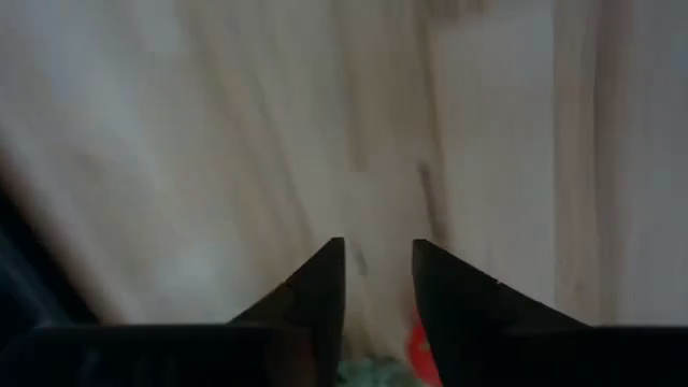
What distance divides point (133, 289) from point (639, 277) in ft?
0.93

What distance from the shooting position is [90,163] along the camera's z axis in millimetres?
186

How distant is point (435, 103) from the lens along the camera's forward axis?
0.14 meters

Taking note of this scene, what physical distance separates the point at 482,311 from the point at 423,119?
0.10m

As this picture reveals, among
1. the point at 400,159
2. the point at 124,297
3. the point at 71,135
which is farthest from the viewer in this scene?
the point at 124,297

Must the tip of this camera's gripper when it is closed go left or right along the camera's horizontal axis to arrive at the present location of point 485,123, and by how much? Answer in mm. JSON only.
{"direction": "right", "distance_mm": 45}

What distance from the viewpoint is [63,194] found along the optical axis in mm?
200

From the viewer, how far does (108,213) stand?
0.20m

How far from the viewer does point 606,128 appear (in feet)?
0.43

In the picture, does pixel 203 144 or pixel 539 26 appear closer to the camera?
pixel 539 26

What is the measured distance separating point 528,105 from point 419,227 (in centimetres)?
6.9

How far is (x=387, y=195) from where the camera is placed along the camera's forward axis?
16.1 cm

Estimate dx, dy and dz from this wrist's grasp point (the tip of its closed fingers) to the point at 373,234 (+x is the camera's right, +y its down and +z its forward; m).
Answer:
(0.003, 0.000, 0.063)

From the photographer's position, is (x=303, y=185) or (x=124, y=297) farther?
(x=124, y=297)

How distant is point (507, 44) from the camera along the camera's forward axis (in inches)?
4.92

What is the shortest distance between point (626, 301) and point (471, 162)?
0.10 meters

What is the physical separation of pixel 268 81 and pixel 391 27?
0.181ft

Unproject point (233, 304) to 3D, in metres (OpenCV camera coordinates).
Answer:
(-0.070, 0.067, 0.215)

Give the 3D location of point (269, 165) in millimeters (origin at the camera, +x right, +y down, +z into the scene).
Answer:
(-37, -15, 166)

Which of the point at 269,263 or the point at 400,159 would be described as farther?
the point at 269,263

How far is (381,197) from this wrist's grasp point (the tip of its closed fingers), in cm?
5.6

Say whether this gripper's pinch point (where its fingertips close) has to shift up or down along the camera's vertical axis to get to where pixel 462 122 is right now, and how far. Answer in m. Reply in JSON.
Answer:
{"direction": "up", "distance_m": 0.049}

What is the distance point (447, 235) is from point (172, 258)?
0.16 meters

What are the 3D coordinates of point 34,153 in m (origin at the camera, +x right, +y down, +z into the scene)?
(-0.172, -0.024, 0.190)

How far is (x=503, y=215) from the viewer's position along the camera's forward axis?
0.15 meters

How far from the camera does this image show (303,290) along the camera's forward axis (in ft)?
0.23

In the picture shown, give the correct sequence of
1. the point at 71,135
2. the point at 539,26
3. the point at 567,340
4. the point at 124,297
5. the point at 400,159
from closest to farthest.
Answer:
the point at 567,340 → the point at 539,26 → the point at 400,159 → the point at 71,135 → the point at 124,297
